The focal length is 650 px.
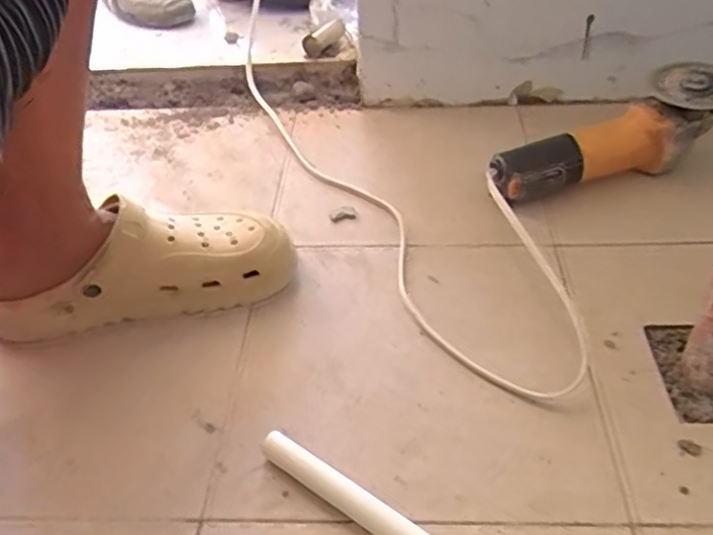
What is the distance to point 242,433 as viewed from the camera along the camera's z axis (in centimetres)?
51.6

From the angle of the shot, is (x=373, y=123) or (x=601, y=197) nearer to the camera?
(x=601, y=197)

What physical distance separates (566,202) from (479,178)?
3.81 inches

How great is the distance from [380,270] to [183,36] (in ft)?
1.98

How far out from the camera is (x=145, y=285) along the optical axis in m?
0.58

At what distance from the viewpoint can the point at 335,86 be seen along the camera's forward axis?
3.058 feet

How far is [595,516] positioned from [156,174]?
605 mm

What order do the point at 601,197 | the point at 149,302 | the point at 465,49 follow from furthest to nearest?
the point at 465,49 → the point at 601,197 → the point at 149,302

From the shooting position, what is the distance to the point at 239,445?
1.669 ft

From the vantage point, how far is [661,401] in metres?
0.51

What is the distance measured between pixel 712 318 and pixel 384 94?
52.5 centimetres

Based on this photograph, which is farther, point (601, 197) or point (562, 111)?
point (562, 111)

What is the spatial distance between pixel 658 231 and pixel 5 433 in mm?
617

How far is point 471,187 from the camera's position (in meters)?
0.70

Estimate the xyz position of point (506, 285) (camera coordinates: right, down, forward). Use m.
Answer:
(0.137, 0.017, 0.595)

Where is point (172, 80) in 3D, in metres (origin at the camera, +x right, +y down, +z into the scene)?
(-0.267, -0.271, 0.955)

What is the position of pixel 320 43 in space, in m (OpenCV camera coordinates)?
(-0.053, -0.332, 0.976)

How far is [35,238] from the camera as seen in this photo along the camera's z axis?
1.864 ft

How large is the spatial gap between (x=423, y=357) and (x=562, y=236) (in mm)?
211

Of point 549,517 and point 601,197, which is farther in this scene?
point 601,197

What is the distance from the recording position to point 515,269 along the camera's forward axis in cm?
60.7

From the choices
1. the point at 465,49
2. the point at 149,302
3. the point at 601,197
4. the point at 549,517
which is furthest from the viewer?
the point at 465,49

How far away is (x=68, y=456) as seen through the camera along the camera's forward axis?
0.51 metres
